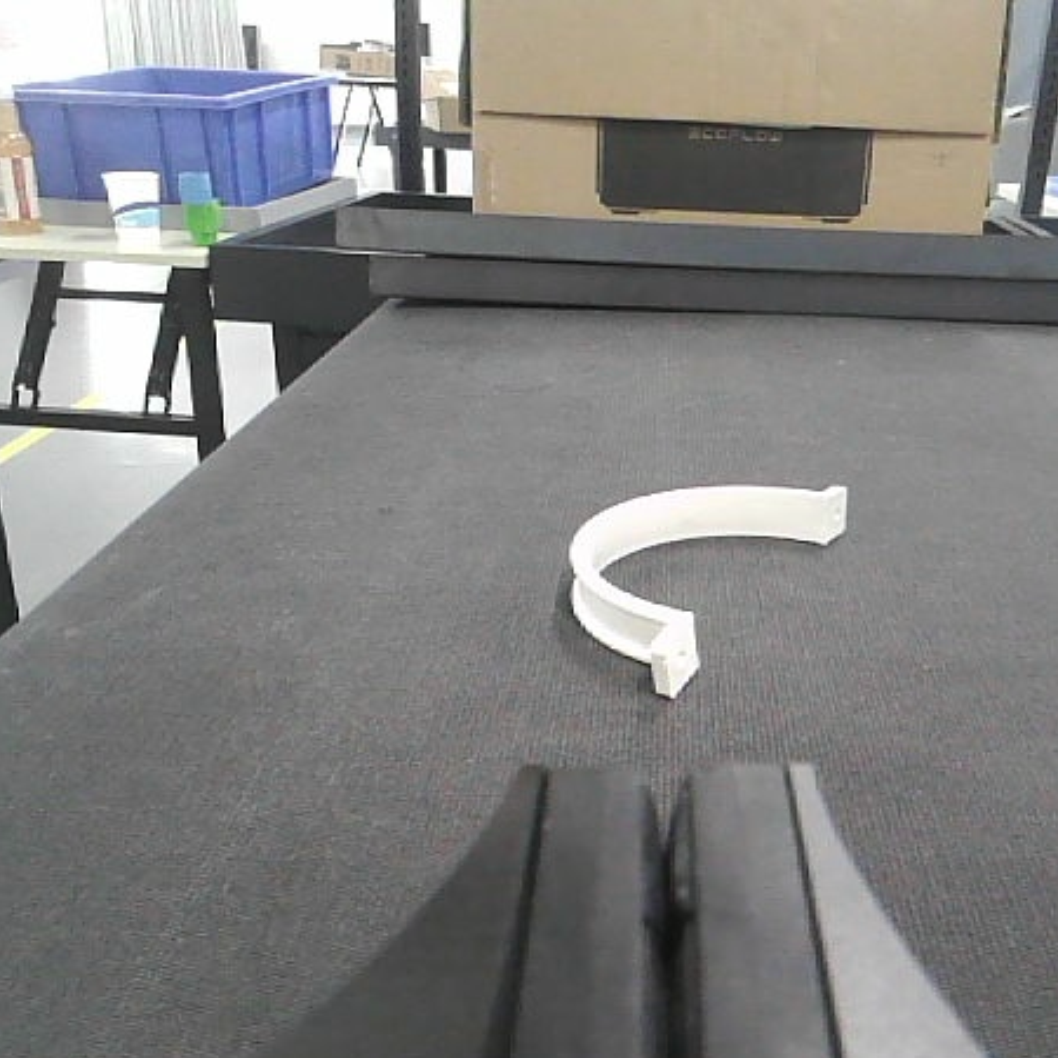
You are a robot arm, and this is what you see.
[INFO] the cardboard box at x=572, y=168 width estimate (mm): 83
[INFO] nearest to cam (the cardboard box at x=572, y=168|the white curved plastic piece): white curved plastic piece
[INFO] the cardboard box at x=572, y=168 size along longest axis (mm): 463
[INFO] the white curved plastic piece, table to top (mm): 25
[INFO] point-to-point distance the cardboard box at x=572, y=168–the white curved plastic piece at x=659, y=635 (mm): 716
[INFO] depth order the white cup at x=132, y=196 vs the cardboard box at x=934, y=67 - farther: white cup
